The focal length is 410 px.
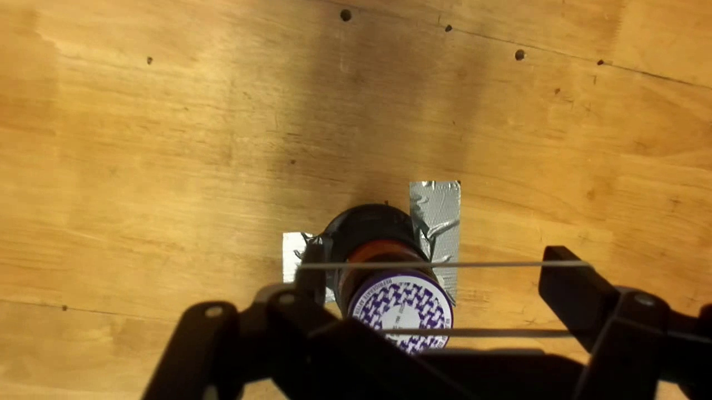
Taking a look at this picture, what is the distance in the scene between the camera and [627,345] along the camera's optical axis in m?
0.086

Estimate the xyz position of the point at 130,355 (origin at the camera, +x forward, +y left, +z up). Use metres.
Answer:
(0.380, 0.211, -0.143)

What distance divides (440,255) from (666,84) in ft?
0.857

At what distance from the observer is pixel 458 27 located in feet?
1.161

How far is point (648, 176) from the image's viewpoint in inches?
15.48

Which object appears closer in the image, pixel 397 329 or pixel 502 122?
pixel 397 329

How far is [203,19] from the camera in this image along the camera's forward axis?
0.335 meters

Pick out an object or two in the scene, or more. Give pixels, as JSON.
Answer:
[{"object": "thin pale rubber band", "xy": [501, 264]}]

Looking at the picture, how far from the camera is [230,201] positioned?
36.4 centimetres

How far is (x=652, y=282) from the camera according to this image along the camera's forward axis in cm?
41.4

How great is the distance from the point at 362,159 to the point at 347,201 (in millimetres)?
41

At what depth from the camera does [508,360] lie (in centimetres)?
9.2

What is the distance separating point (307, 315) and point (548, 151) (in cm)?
34.6

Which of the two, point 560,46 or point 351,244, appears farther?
point 560,46

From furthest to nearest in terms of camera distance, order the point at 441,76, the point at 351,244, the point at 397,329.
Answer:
1. the point at 441,76
2. the point at 351,244
3. the point at 397,329

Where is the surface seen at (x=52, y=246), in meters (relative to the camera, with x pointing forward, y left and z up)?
(0.358, 0.268, -0.039)

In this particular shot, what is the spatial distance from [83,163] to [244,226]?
0.470 feet

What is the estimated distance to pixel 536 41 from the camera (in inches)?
14.25
